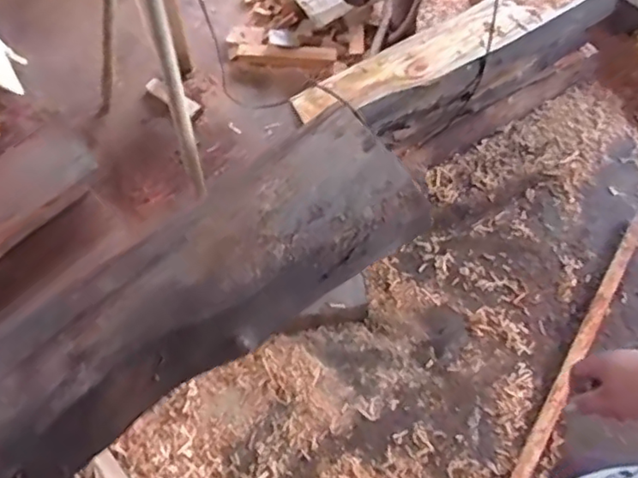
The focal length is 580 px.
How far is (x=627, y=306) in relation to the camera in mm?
1657

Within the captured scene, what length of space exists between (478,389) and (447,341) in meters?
0.153

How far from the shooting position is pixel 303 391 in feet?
5.173

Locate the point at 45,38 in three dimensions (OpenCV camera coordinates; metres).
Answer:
(-0.980, -0.716, 2.105)

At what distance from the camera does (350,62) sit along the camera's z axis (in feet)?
6.892

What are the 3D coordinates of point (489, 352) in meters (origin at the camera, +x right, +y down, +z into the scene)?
(0.472, 0.315, 1.610)

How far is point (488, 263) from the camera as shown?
172.8 cm

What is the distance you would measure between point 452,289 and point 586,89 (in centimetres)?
89.6

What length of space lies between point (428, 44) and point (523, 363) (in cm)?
91.6

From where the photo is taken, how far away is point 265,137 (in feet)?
6.285

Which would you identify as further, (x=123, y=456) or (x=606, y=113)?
(x=606, y=113)

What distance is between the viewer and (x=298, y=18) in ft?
6.896

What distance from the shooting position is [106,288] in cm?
83.7

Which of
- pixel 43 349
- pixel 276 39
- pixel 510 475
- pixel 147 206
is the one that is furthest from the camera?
pixel 276 39

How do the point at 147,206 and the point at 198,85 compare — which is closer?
the point at 147,206

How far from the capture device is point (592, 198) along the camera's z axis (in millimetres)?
1820

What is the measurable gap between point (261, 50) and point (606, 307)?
1.402 meters

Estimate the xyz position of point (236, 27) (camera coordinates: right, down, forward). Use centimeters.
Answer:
(-30.0, -76.6, 212.7)

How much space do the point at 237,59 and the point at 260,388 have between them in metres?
1.160

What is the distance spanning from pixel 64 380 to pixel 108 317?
0.333 ft

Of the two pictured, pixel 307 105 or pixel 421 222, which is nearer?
pixel 421 222

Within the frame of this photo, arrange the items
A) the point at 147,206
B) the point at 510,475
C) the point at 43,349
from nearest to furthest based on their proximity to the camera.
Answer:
the point at 43,349, the point at 510,475, the point at 147,206

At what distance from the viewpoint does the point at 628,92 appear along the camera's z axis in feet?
6.568
